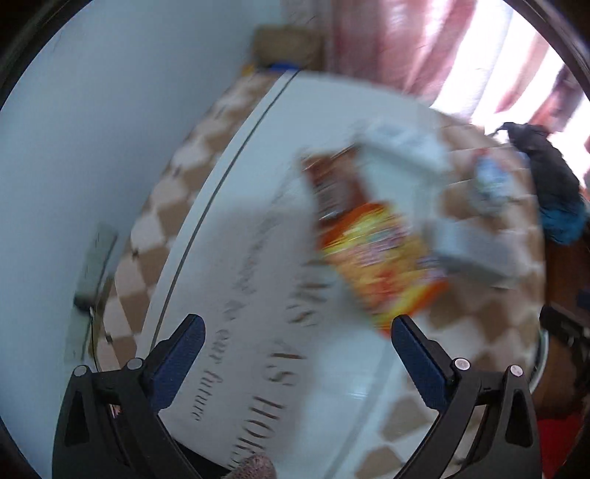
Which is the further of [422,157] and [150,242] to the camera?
[150,242]

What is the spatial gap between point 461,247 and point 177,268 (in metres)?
0.261

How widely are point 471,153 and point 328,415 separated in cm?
33.9

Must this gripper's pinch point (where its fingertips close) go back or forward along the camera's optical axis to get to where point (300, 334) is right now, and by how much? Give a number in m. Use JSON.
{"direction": "forward", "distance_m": 0.041}

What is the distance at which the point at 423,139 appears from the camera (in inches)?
7.20

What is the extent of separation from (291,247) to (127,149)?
1.747 ft

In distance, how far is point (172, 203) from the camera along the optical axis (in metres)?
0.221

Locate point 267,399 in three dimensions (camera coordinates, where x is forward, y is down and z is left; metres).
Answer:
(0.156, 0.121, 0.024)

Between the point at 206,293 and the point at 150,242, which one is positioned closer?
the point at 206,293

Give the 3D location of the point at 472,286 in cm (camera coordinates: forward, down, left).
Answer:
(16.7, 3.4, -16.8)

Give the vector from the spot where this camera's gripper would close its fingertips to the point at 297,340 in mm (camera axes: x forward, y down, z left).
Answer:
(39, 36, -1)

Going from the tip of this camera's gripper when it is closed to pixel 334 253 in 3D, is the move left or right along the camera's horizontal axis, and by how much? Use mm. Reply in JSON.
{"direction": "right", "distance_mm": 30}

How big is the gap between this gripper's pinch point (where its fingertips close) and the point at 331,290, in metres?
0.056

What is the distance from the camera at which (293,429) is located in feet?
0.478

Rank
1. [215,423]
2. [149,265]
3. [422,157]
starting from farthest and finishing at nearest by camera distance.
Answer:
[149,265], [422,157], [215,423]

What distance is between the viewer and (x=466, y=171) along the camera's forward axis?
0.203 m

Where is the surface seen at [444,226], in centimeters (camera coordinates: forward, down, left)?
(18.1, -2.3, -14.0)

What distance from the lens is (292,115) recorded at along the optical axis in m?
0.246

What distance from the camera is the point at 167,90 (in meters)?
0.432

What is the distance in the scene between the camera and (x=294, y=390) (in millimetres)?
157

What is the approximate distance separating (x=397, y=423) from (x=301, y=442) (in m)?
0.084

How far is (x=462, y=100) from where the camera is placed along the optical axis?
0.539 metres

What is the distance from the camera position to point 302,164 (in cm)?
21.9

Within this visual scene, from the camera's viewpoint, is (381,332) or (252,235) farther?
(252,235)

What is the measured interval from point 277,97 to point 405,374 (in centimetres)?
35.3

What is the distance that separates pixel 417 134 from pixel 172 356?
0.852 ft

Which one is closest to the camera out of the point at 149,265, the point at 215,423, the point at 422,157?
the point at 215,423
